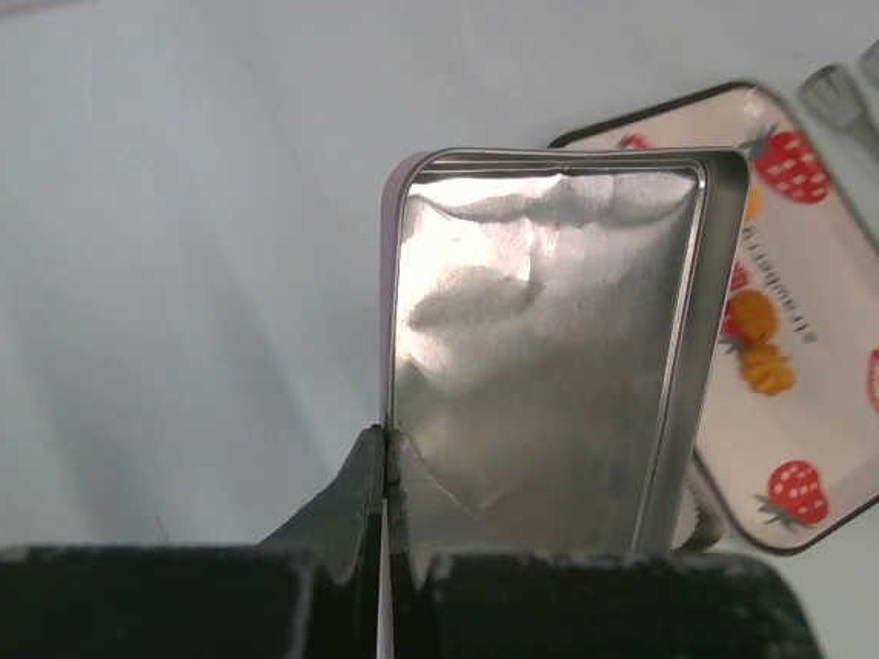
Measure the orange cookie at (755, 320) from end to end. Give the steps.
Actual size ≈ 4.6 cm
Edge pixels: (745, 289), (763, 343)
Size in the image = √((763 - 745)² + (343 - 289)²) = 57 px
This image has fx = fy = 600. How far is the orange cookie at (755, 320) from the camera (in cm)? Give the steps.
Depth = focal length × actual size / size in the image = 600 × 4.6 / 57 = 48.4 cm
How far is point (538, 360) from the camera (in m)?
0.17
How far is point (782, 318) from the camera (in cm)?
48.5
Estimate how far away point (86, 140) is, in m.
0.41
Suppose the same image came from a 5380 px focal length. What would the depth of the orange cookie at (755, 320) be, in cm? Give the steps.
Depth = focal length × actual size / size in the image = 5380 × 4.6 / 57 = 434.2 cm
